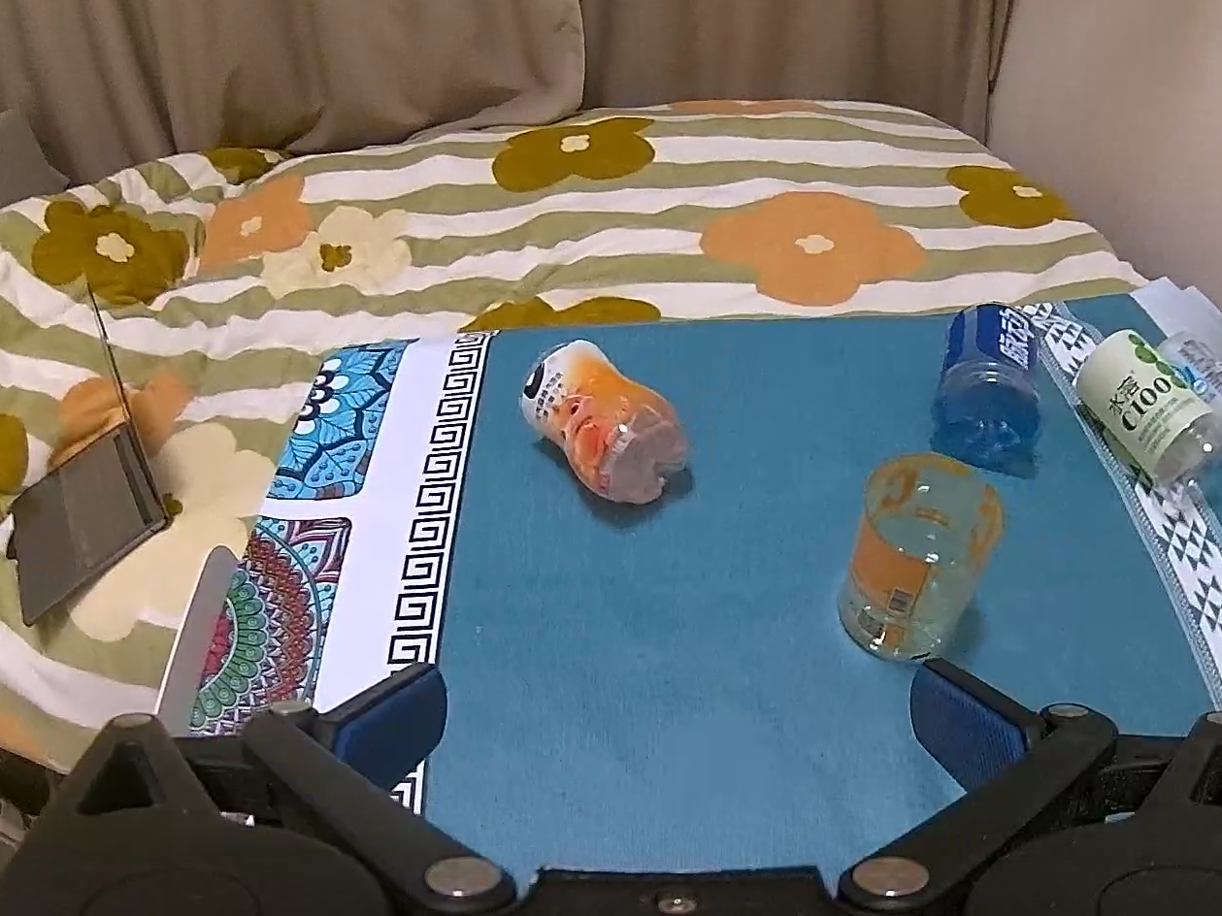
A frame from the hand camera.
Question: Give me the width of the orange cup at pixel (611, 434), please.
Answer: Around 55 mm.

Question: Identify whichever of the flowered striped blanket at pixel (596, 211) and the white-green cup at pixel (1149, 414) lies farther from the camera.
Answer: The flowered striped blanket.

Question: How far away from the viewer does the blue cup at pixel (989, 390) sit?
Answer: Around 365 mm.

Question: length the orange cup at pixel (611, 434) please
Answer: Around 96 mm.

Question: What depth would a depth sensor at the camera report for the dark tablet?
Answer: Around 623 mm.

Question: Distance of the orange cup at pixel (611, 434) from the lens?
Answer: Around 346 mm.

